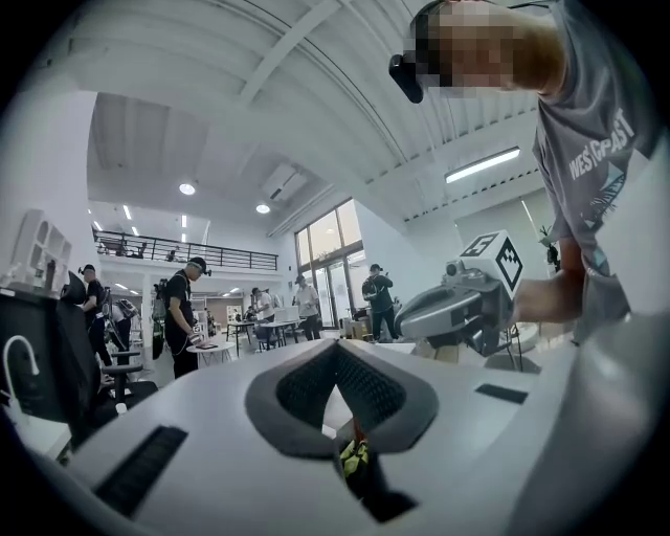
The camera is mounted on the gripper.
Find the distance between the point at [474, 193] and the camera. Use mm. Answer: I'd estimate 2621 millimetres.
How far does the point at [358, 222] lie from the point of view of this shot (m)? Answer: Looks like 4.623 metres.
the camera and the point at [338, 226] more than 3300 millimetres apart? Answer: Yes
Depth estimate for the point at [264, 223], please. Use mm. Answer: Roughly 7104 millimetres from the viewpoint.
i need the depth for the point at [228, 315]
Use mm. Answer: 7428 millimetres.
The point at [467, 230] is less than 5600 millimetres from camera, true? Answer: Yes
